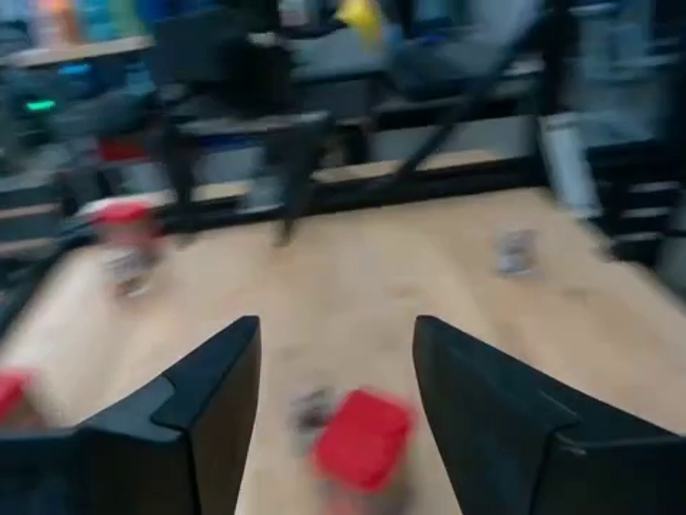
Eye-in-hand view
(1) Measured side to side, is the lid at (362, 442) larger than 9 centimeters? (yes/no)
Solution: No.
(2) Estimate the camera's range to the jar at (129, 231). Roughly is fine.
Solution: ~61 centimeters.
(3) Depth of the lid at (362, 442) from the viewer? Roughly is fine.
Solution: ~27 centimeters.
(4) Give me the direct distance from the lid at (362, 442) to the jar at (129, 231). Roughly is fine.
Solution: ~45 centimeters.
